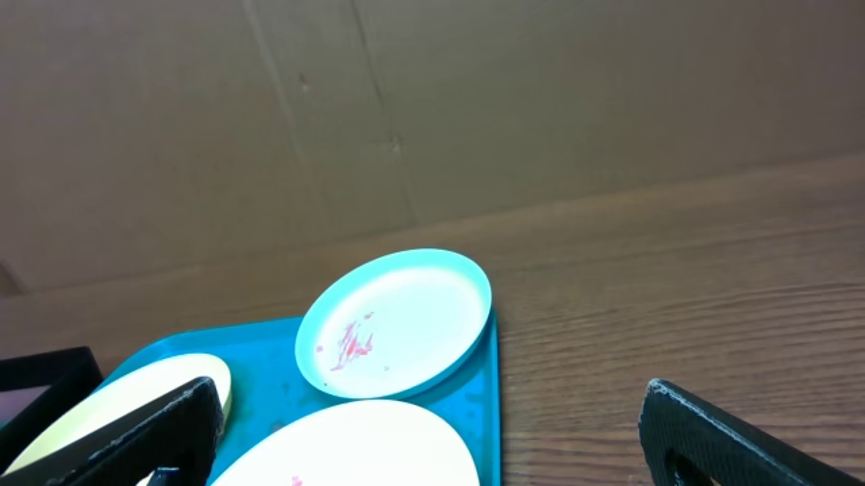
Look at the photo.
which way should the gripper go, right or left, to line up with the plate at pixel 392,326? Left.
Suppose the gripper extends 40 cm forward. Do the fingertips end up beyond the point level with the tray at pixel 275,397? Yes.
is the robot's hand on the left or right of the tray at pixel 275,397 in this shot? Right.
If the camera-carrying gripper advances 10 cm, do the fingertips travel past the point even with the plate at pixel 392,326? No.
